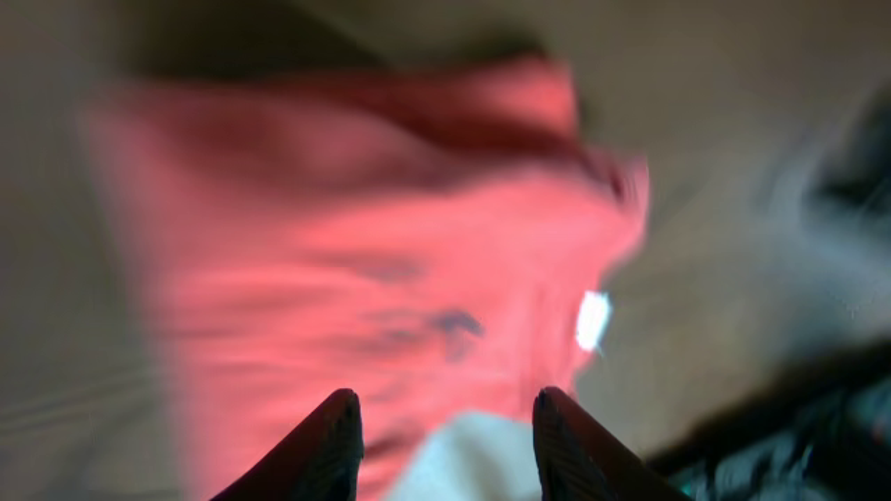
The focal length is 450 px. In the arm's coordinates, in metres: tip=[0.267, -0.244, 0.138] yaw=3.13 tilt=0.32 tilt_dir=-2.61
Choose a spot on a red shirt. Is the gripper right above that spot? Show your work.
Red shirt: pixel (376, 238)
Going straight down, the gripper lands at: (371, 242)
Offset right in the picture ≈ 0.003 m
Offset up in the picture ≈ 0.002 m
Picture right, in the arm's axes = (cos(yaw), sin(yaw)) = (cos(3.13), sin(3.13)) = (-1.000, 0.012)
Picture up, in the arm's axes = (-sin(yaw), cos(yaw)) = (-0.012, -1.000)
Move = offset right × picture right + offset up × picture up = 0.003 × (-1.000, 0.012) + 0.002 × (-0.012, -1.000) = (-0.003, -0.002) m
New position = tip + move = (0.267, -0.244) + (-0.003, -0.002) = (0.264, -0.246) m
Distance to move = √((-0.003)² + (-0.002)²) = 0.004 m
Lined up (within 0.02 m)? 0.004 < 0.02, so yes
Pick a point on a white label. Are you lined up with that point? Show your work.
White label: pixel (595, 320)
Going straight down, the gripper lands at: (371, 242)
Offset right in the picture ≈ 0.140 m
Offset up in the picture ≈ -0.063 m
Picture right, in the arm's axes = (cos(yaw), sin(yaw)) = (cos(3.13), sin(3.13)) = (-1.000, 0.012)
Picture up, in the arm's axes = (-sin(yaw), cos(yaw)) = (-0.012, -1.000)
Move = offset right × picture right + offset up × picture up = 0.140 × (-1.000, 0.012) + (-0.063) × (-0.012, -1.000) = (-0.139, 0.065) m
New position = tip + move = (0.267, -0.244) + (-0.139, 0.065) = (0.128, -0.179) m
Distance to move = √((-0.139)² + 0.065²) = 0.153 m
Lined up (within 0.02 m)? 0.153 ≥ 0.02, so no
